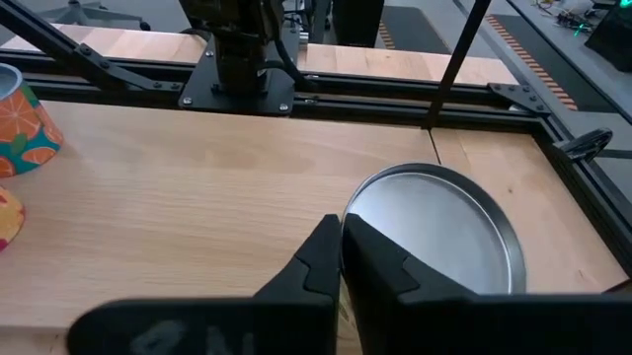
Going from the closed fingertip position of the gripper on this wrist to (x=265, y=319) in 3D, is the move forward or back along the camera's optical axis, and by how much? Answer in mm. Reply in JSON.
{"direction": "back", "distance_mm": 76}

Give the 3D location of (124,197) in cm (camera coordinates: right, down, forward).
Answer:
(-14.3, 1.5, 23.5)

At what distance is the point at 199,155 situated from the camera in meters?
0.269

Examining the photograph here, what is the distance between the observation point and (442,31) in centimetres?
282.7

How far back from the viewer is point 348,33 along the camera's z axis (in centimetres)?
219.0

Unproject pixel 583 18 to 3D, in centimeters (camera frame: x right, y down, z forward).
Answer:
(303.2, -181.9, 359.5)

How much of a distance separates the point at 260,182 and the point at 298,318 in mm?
227

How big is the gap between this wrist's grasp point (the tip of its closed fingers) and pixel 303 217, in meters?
0.129

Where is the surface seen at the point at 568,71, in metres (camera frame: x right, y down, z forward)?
(2.174, -0.920, 2.725)

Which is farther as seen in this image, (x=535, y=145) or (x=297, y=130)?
(x=535, y=145)

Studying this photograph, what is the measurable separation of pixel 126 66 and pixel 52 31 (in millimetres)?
81

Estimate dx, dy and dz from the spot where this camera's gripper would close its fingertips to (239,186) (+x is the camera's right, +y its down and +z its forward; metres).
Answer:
(-0.071, -0.011, 0.141)

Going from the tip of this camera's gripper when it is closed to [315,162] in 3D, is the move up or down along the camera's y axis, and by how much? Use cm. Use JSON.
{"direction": "up", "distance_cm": 3.2}

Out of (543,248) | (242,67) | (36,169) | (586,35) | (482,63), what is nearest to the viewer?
(36,169)

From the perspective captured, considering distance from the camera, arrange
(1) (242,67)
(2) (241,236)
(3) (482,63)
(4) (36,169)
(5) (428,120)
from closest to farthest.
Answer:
(2) (241,236)
(4) (36,169)
(1) (242,67)
(5) (428,120)
(3) (482,63)

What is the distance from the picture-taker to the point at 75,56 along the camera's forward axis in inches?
12.93

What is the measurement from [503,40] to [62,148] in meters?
3.700

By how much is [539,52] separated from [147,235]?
146.24 inches

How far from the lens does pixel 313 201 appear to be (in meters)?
0.247

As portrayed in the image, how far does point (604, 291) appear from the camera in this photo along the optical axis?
0.264 meters

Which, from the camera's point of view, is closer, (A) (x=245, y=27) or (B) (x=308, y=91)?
(A) (x=245, y=27)

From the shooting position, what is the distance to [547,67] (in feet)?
9.034

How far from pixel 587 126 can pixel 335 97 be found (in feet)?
8.437

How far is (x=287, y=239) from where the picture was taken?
0.223 m

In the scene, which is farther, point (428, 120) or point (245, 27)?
point (428, 120)

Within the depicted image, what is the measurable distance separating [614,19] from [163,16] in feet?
13.444

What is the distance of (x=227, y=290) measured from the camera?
7.72 inches
